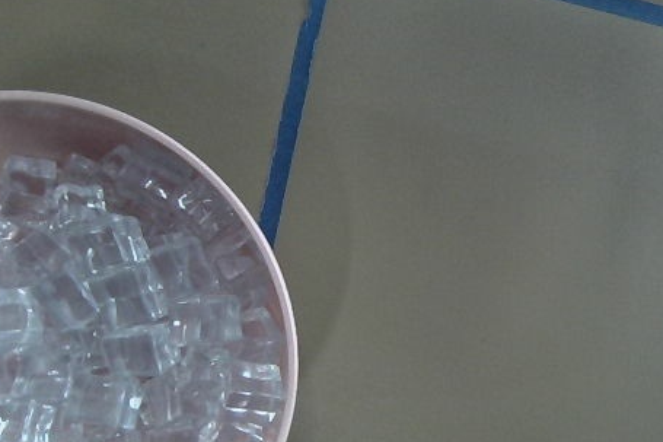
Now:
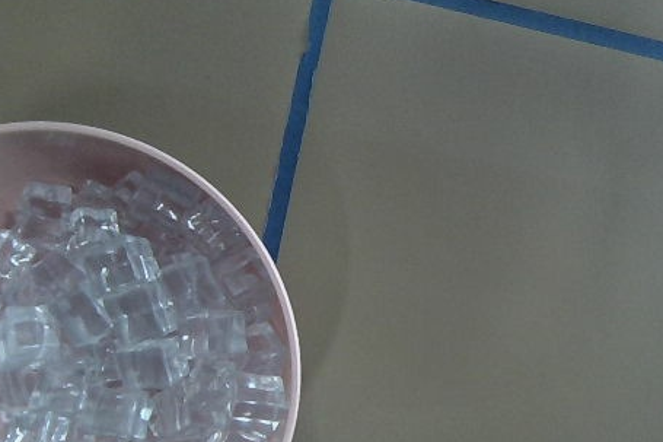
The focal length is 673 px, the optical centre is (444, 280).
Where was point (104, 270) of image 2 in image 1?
[90, 251]
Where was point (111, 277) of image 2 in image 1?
[97, 259]
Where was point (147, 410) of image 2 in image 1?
[137, 399]
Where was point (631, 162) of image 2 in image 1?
[651, 142]
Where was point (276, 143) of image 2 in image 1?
[274, 117]
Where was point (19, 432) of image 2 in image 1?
[1, 421]
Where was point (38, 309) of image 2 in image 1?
[21, 292]
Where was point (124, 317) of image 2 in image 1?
[112, 301]
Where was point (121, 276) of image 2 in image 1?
[108, 257]
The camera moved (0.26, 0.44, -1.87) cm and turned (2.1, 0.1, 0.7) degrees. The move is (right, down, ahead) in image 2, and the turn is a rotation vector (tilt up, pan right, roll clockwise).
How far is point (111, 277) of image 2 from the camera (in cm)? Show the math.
In image 1: (97, 259)
Lens distortion: small
Corrected for the turn = (97, 259) rotated by (-2.1, -0.1, -0.7) degrees = (96, 288)
Disparity in x = 96 - 111 = -15 px
Pixels from centre = 96 - 444 = -348 px
Depth = (focal length * move right - pixels from centre * move ahead) / disparity = (673 * 0.26 - (-348) * (-1.87)) / (-15) = (174.98 - 650.76) / (-15) = -475.78 / (-15) = 31.7 cm
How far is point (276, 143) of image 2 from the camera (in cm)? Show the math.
In image 1: (274, 117)
Lens distortion: small
Corrected for the turn = (274, 117) rotated by (-2.1, -0.1, -0.7) degrees = (272, 145)
Disparity in x = 272 - 276 = -4 px, too small to triangulate
Depth by eye: about 36.6 cm
